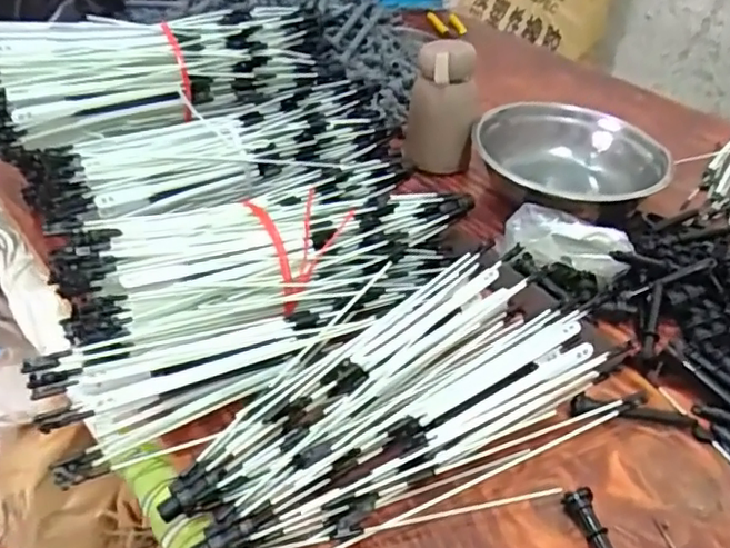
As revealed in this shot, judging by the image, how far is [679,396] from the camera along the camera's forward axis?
1.701 ft

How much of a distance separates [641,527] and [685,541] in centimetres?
2.9

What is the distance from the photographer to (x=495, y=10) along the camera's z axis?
7.415 feet

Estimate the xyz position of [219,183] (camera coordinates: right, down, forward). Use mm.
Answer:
(-135, -84, 638)

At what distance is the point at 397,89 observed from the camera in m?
0.926

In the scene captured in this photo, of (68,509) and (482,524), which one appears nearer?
(482,524)

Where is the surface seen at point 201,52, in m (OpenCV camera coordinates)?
(-0.151, -0.207, 0.638)

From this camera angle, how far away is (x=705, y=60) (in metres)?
1.926

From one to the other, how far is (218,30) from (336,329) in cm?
33.5

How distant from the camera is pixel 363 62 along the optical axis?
965mm

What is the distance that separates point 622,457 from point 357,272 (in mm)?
252

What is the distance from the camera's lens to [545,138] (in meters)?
0.819

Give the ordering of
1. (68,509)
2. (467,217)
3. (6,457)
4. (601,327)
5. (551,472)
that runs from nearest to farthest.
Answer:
(551,472) < (601,327) < (467,217) < (68,509) < (6,457)

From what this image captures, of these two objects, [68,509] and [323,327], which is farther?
[68,509]

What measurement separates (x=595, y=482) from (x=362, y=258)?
0.251 m

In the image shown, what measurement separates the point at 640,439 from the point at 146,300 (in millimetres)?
377

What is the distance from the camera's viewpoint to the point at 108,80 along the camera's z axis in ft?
1.996

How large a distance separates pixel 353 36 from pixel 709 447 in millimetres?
752

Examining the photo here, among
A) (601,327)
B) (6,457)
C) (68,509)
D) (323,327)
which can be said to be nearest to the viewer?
(323,327)

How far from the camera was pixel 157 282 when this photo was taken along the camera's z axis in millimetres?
491

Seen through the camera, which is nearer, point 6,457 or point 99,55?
point 99,55

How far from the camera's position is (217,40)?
646mm

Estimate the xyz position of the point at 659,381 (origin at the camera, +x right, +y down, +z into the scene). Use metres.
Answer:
(0.248, 0.091, 0.536)
